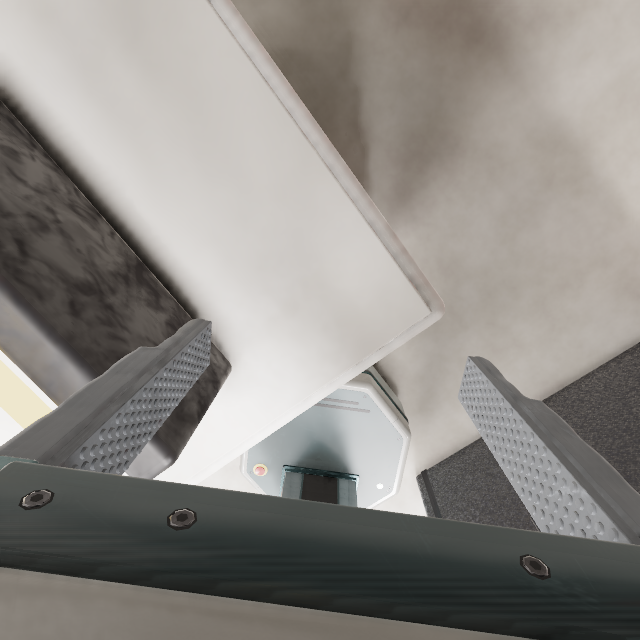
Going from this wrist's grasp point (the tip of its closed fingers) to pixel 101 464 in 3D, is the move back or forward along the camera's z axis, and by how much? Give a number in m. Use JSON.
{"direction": "back", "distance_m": 0.098}

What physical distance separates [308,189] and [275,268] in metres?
0.104

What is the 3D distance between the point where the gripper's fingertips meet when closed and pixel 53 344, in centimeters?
24.9

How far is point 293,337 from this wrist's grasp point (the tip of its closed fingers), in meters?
0.335

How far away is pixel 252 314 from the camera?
20.95 inches

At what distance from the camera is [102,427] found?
108 mm

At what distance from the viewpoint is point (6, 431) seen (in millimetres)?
595

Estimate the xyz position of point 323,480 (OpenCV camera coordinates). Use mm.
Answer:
(11, 518, 1310)

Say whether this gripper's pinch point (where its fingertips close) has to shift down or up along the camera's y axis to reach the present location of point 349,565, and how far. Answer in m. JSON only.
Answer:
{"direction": "down", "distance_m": 0.017}

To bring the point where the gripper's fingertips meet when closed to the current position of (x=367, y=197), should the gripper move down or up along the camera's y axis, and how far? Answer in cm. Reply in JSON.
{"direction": "up", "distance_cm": 17.1}

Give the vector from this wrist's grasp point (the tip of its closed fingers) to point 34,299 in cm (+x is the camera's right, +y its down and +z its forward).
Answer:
(-23.8, -3.7, 11.9)

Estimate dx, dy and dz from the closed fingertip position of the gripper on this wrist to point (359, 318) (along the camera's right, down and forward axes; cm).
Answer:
(4.3, -2.2, 32.1)

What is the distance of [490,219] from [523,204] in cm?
11.3

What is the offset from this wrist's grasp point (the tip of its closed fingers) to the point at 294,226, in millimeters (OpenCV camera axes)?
(-40, -135, 292)

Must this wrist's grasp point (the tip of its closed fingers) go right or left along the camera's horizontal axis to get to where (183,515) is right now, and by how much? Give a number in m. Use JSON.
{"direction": "left", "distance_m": 0.031}

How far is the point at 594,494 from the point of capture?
0.106m

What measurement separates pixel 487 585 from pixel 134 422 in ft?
0.351

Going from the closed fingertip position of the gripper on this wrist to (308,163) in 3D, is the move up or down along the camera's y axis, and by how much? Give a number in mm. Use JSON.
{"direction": "up", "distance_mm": 205}

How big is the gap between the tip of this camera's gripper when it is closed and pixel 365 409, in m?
1.112

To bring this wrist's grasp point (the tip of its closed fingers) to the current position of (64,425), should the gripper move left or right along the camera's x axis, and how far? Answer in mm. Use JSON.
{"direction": "left", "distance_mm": 74}
